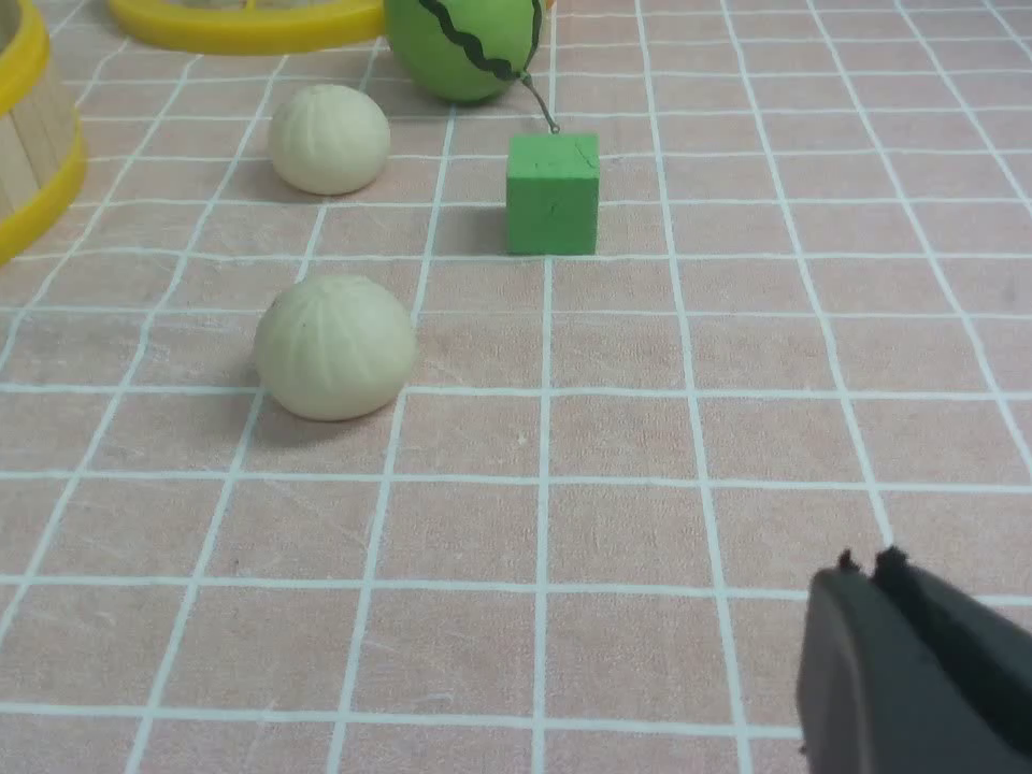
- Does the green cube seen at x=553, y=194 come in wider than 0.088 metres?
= no
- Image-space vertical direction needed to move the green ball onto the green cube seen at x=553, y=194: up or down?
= down
